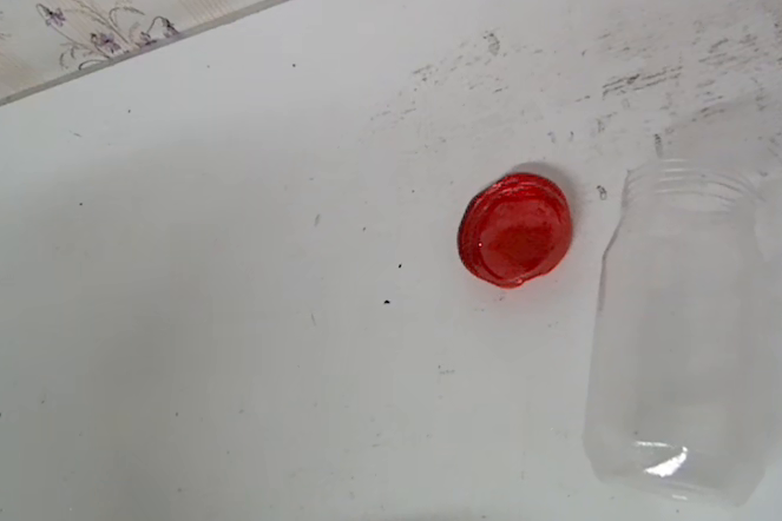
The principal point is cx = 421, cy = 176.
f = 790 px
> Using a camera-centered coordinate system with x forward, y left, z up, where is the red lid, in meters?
(0.445, -0.042, -0.029)
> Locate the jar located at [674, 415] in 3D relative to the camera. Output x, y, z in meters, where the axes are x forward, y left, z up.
(0.374, -0.109, -0.107)
